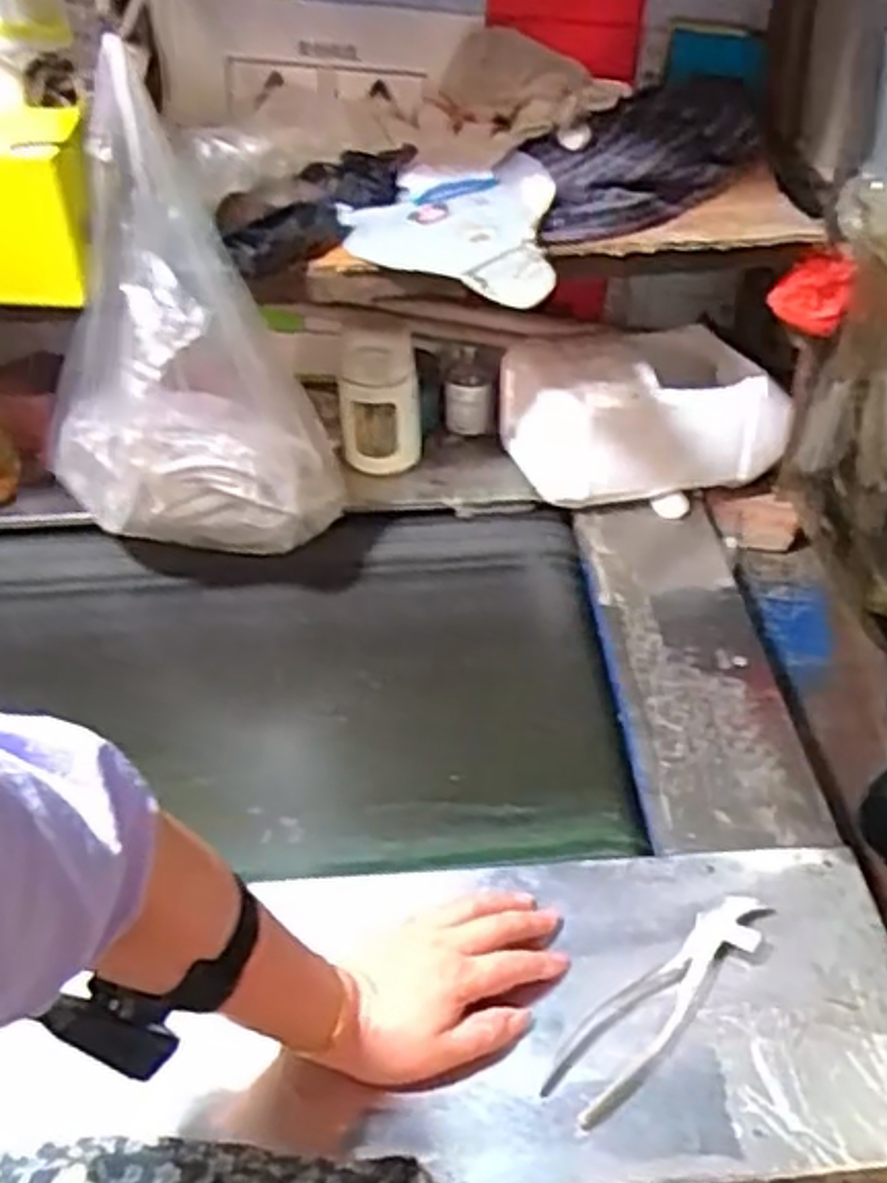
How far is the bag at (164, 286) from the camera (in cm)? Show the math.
Edges: (100, 48), (338, 518)
Actual span across the view ≈ 41.7 cm
Span in pixels = √((338 − 100)² + (518 − 48)²) = 527 px
Focal length ≈ 1150 px
Distance = focal length × actual span / span in pixels = 1150 × 41.7 / 527 = 91.0 cm
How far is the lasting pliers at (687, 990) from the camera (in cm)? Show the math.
Edges: (771, 910), (577, 1123)
Actual span across the view ≈ 17.8 cm
Span in pixels = √((771 − 577)² + (1123 − 910)²) = 288 px
Distance = focal length × actual span / span in pixels = 1150 × 17.8 / 288 = 71.1 cm
